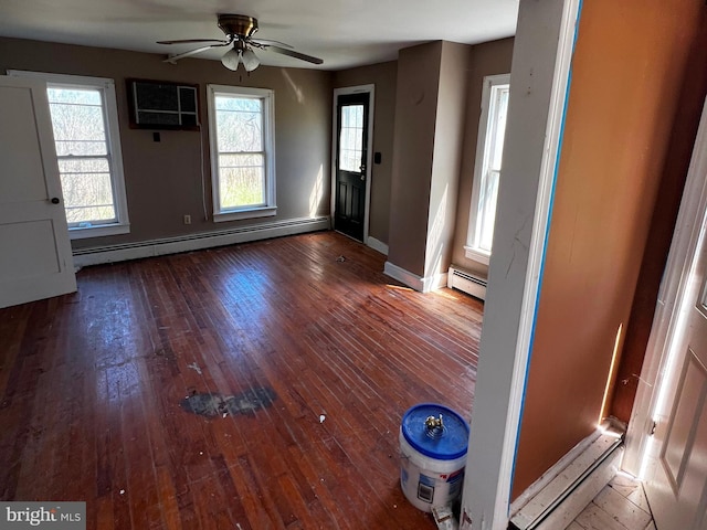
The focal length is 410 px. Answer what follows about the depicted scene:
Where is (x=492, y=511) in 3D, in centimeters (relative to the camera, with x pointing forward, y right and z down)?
(148, 50, 90)

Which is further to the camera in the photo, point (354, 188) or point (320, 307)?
point (354, 188)

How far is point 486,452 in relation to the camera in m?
1.46

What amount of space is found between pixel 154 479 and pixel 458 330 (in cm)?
244

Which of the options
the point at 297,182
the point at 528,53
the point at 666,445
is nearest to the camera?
the point at 528,53

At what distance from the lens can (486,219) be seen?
397 centimetres

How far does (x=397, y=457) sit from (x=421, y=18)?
2.88 metres

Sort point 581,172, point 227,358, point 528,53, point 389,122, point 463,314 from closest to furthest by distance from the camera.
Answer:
1. point 528,53
2. point 581,172
3. point 227,358
4. point 463,314
5. point 389,122

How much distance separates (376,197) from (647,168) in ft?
12.8

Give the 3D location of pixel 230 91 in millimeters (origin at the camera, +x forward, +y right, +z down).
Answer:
(5059, -1528, -2158)

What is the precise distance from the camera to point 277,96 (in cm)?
547

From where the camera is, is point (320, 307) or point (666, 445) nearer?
point (666, 445)

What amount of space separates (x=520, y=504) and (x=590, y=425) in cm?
59

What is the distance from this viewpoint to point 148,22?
126 inches

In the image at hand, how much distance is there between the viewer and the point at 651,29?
1.36 metres

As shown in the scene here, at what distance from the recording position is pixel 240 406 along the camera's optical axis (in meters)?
2.42

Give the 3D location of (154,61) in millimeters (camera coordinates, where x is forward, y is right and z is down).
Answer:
(4492, -2196, -2245)

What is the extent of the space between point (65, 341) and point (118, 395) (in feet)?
3.17

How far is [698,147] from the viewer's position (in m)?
1.57

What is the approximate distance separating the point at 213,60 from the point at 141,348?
356 cm

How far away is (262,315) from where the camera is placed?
142 inches

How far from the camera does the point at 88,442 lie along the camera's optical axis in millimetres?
2119

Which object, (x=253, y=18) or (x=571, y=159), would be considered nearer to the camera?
(x=571, y=159)
